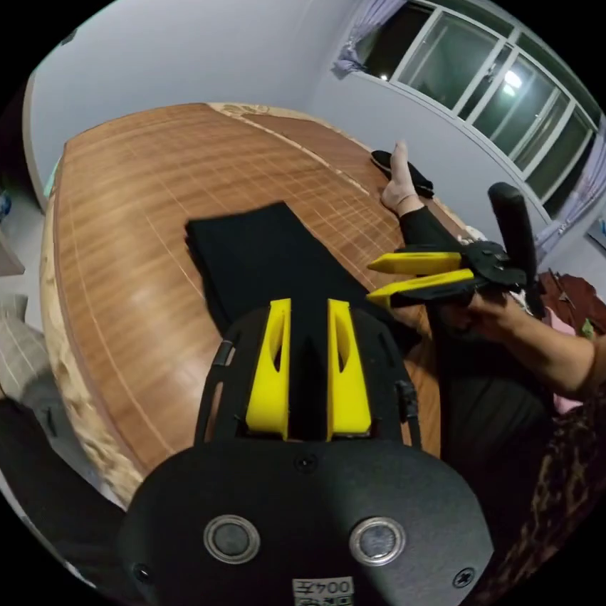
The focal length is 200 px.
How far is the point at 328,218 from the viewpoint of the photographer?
460 millimetres

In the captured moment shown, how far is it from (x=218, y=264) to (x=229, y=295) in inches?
2.14

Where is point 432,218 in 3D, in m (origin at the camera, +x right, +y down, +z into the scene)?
(0.403, -0.263, 0.518)

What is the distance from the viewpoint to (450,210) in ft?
3.269

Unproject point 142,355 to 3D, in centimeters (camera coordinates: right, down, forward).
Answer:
(-19.1, 6.2, 19.0)

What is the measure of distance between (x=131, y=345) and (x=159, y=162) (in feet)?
1.641

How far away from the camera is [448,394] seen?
0.315 meters

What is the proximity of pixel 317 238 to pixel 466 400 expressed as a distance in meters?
0.443

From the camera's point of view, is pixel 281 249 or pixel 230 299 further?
pixel 281 249

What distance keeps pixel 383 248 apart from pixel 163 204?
51.2 centimetres

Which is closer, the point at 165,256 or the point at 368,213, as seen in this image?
the point at 165,256

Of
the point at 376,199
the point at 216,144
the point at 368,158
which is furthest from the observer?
the point at 368,158

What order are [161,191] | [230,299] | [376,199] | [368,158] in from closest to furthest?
1. [230,299]
2. [161,191]
3. [376,199]
4. [368,158]

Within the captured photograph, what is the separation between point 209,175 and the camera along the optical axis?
1.324ft

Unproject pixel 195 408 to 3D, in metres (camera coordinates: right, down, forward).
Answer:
(-0.120, 0.116, 0.186)

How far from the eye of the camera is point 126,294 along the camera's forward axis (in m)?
0.214

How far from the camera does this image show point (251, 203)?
0.396 meters

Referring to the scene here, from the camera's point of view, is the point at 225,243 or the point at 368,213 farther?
the point at 368,213

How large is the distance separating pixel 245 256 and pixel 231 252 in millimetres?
23

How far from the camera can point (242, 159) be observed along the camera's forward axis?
0.489m

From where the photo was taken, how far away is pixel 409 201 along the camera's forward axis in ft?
1.919

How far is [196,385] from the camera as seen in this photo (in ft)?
0.656

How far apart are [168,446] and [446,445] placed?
1.481 feet
